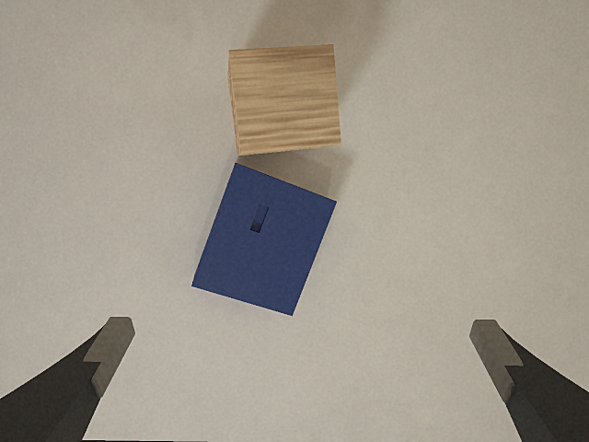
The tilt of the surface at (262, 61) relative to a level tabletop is 0 deg.
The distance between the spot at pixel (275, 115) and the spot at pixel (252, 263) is 10cm.
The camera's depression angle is 76 deg.
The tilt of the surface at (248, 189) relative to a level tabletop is 0 deg.
